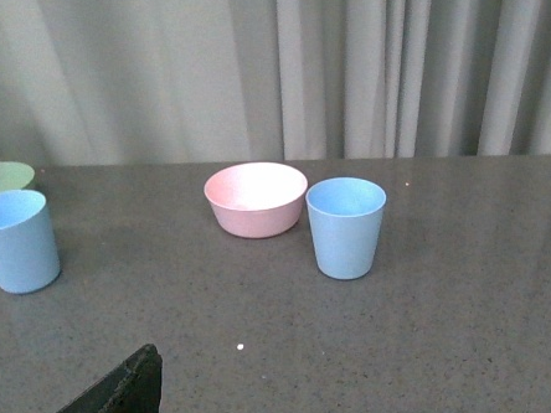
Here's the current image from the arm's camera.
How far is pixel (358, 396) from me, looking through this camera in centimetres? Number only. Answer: 36.4
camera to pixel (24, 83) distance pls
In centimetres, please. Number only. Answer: 72.5
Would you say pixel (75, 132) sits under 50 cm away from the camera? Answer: nope
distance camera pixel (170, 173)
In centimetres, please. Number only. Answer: 75.1
